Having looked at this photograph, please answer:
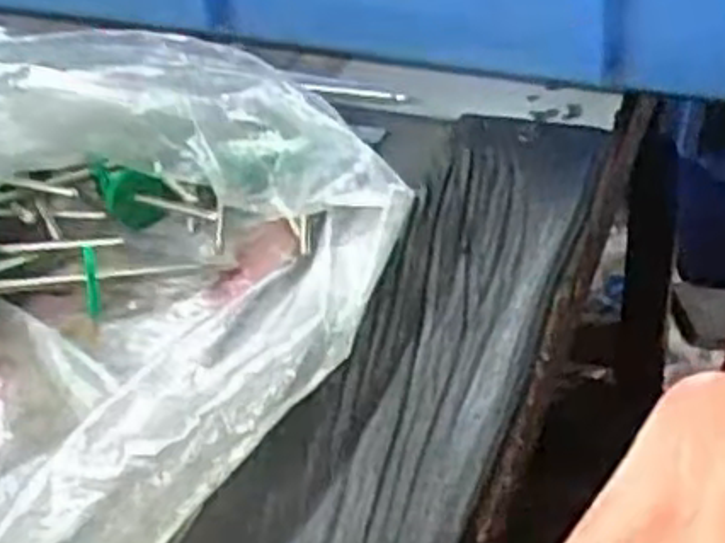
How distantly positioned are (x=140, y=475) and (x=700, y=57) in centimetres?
23.9

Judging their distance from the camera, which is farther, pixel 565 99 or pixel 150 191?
pixel 565 99

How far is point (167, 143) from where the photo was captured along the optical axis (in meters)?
0.313

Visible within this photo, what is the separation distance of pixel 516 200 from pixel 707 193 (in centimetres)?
19.2

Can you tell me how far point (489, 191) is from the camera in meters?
0.305

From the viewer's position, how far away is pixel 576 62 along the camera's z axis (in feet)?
1.210

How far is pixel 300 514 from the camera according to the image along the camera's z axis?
0.707ft

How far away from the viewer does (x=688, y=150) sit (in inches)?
18.38

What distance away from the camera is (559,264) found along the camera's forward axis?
0.909 feet

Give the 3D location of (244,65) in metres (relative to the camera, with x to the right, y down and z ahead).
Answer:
(-0.033, -0.059, 0.313)

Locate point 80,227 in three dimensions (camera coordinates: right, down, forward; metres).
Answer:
(-0.078, -0.013, 0.315)

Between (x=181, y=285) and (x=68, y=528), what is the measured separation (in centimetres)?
11.5

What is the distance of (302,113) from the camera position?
12.01 inches

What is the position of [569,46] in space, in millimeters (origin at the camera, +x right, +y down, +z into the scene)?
(71, -77, 366)

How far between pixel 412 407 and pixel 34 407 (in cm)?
8.7

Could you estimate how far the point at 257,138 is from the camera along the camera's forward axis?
0.315 meters

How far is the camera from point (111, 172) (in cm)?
31.5

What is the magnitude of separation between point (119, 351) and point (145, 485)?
0.083m

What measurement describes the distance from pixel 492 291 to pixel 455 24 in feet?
0.473
